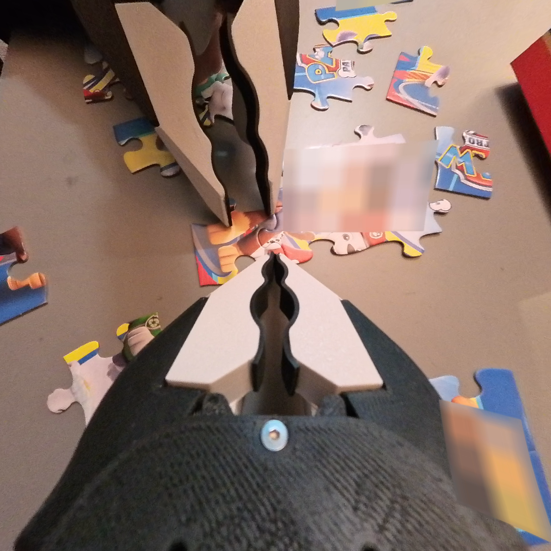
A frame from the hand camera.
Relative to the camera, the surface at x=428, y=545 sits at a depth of 4 cm.
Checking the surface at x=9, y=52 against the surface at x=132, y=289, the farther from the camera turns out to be the surface at x=9, y=52.
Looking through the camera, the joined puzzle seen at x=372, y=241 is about 16 cm away.
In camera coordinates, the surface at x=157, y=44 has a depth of 10 cm.
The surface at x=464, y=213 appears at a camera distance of 17 cm.
